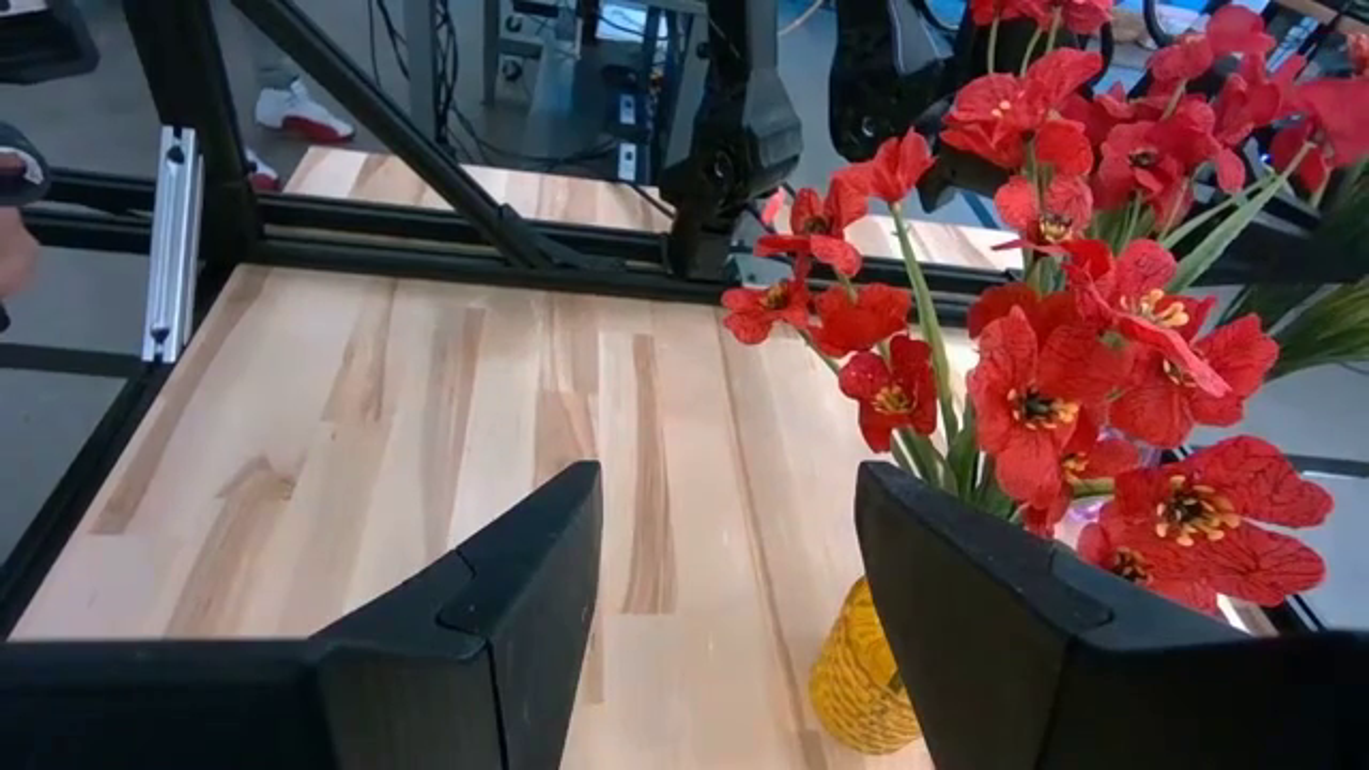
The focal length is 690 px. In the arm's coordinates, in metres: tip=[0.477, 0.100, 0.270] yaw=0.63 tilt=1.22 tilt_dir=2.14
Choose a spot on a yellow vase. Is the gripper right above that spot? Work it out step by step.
Yellow vase: at (873, 672)
Spot straight below the gripper: below the picture
Gap right in the picture ~ 0.114 m
Gap up in the picture ~ 0.082 m
Picture right, in the arm's axes = (cos(yaw), sin(yaw)) = (cos(0.63), sin(0.63)) = (0.808, 0.589)
Picture up, in the arm's axes = (-sin(yaw), cos(yaw)) = (-0.589, 0.808)
Move = gap right * picture right + gap up * picture up = 0.114 * (0.808, 0.589) + 0.082 * (-0.589, 0.808) = (0.044, 0.133) m
Goal = tip + move = (0.477, 0.100) + (0.044, 0.133) = (0.521, 0.233) m
Length of the move = sqrt(0.044**2 + 0.133**2) = 0.140 m
Lined up (within 0.02 m)? 0.140 >= 0.02, so no
